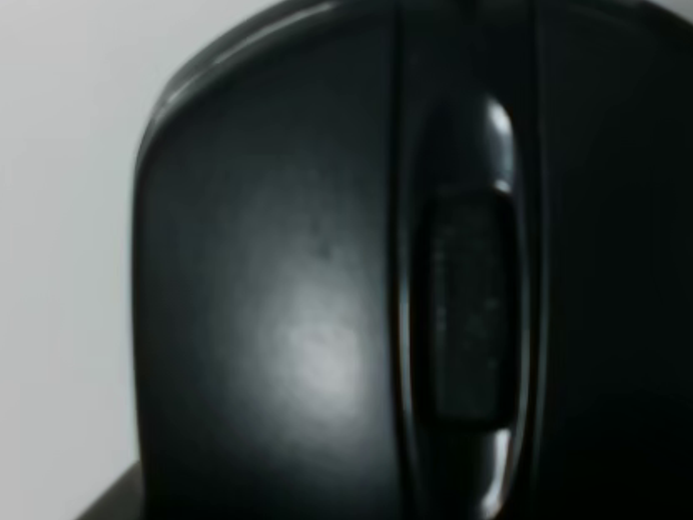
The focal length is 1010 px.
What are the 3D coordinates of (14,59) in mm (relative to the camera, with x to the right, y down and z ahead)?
(-67, -41, 210)

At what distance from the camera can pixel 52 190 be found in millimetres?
217

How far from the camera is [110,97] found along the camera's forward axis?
0.691ft

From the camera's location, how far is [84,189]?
0.217m

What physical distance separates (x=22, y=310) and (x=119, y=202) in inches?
1.31

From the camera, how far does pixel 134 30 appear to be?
0.676 feet

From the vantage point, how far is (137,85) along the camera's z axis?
211mm

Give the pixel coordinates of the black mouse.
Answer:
(458, 317)

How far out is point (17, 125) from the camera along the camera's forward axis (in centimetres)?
21.4

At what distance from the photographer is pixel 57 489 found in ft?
0.797

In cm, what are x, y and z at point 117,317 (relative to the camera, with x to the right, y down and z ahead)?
(-5.0, 1.3, 22.8)

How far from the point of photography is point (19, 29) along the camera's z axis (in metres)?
0.208
